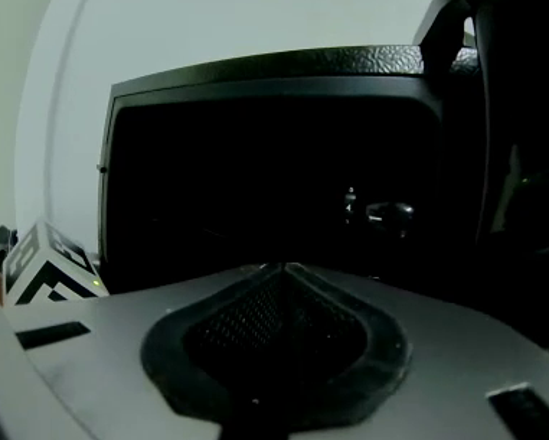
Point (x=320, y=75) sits 10.7 centimeters from the camera.
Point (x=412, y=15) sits 49.2 centimeters from the camera.
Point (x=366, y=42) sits 64.6 centimeters from the camera.
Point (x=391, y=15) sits 54.6 centimeters from the camera.
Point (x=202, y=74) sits 14.1 centimeters from the camera.
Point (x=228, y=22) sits 58.2 centimeters from the camera.
